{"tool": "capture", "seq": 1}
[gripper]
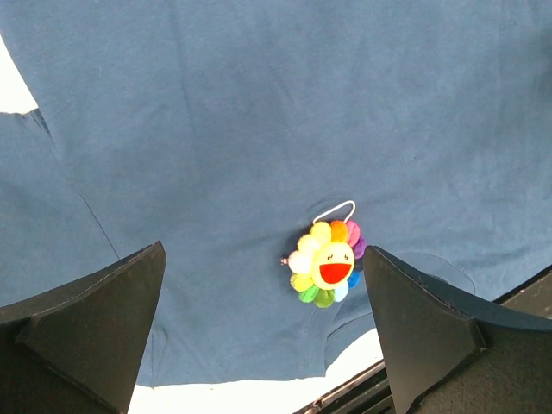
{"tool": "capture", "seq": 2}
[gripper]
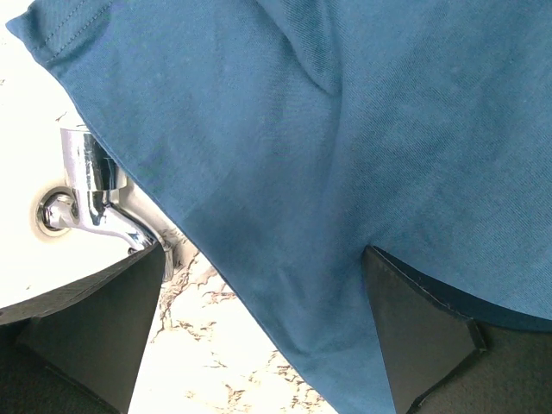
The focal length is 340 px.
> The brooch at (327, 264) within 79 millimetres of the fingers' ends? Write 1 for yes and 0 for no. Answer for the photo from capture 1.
0
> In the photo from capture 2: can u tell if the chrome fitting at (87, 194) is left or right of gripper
left
